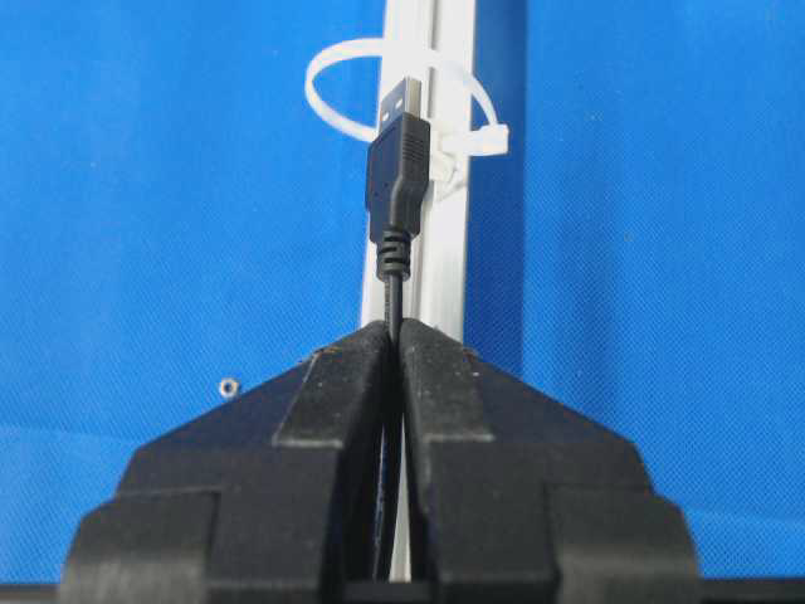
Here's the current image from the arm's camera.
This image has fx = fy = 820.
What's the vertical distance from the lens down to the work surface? The camera is 24.5 centimetres above the work surface.
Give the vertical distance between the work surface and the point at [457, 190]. Measured up from the work surface, the point at [457, 190] is at 2.6 centimetres.
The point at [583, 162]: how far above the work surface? Measured up from the work surface, the point at [583, 162] is at 0.0 centimetres.
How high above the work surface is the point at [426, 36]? Relative to the work surface, the height of the point at [426, 36] is 2.1 centimetres.
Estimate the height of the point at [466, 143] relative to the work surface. Relative to the work surface, the height of the point at [466, 143] is 3.6 centimetres.
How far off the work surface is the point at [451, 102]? The point at [451, 102] is 2.4 centimetres above the work surface.
